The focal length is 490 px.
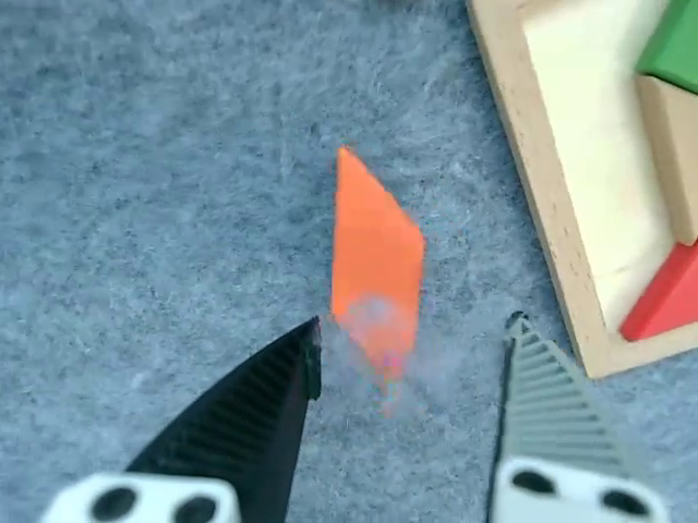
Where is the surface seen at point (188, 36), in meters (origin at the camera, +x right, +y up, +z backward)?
(-0.041, 0.057, -0.125)

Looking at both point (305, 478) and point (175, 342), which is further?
point (305, 478)

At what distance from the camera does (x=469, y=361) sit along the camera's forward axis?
0.16 metres

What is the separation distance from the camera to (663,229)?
5.45 inches

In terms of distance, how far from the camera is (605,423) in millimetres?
86

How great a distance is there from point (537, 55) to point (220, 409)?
11.0 centimetres

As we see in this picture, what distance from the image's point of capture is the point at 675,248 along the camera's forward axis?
0.14 meters

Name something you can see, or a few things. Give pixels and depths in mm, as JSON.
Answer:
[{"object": "orange parallelogram", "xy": [376, 268], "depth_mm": 140}, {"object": "tray", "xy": [541, 174], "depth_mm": 128}]

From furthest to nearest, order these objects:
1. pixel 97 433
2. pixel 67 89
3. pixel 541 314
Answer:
pixel 97 433 > pixel 541 314 > pixel 67 89

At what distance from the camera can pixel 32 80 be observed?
5.13 inches

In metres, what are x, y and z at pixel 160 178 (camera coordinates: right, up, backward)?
(-0.053, 0.023, -0.139)

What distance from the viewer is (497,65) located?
0.389 ft

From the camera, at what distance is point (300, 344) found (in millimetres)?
119

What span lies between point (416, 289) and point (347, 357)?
3.4 cm

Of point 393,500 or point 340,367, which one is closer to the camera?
point 340,367

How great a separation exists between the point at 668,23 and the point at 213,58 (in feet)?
0.36

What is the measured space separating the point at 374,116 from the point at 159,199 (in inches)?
2.57

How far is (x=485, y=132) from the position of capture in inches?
5.18
